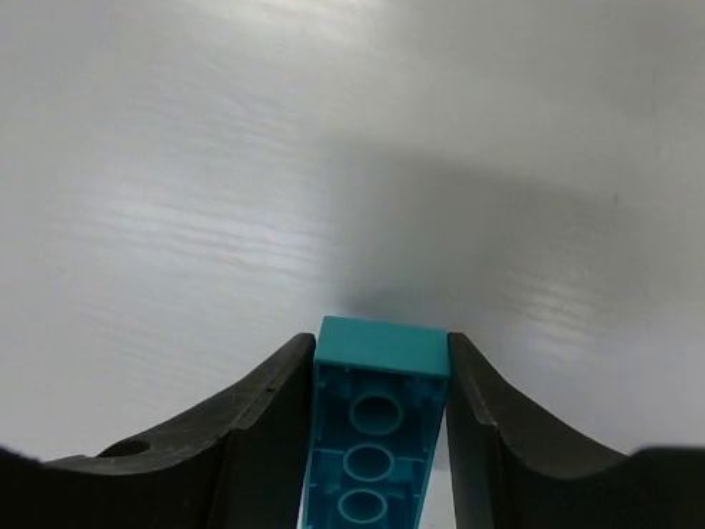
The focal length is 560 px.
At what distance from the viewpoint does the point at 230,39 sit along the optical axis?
0.439ft

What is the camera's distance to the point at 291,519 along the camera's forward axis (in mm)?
112

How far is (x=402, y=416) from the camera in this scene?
5.05 inches

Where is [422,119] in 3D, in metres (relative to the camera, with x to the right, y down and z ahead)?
(0.017, -0.035, 0.136)

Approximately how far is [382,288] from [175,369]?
0.07 metres

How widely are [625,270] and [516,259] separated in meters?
0.03

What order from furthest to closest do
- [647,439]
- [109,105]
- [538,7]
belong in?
[647,439] > [109,105] > [538,7]

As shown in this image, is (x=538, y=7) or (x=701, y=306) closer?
(x=538, y=7)

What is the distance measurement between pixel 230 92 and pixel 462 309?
0.08 m

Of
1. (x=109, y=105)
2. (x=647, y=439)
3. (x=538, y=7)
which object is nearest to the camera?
(x=538, y=7)

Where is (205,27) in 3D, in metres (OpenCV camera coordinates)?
(-0.034, -0.055, 0.134)

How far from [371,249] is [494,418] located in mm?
74

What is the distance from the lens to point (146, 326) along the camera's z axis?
0.17 metres

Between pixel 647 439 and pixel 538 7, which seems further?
pixel 647 439

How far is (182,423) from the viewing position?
8.8 cm

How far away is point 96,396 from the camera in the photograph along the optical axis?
7.33 inches

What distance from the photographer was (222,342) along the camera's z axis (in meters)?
0.17

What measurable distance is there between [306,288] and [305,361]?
1.50 inches

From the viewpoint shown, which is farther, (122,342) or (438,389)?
(122,342)

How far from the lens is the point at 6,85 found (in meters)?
0.14

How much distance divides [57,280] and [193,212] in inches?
1.91

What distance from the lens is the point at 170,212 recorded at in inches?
6.09

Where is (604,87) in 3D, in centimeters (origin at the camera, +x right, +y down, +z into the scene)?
(5.9, -4.2, 12.7)
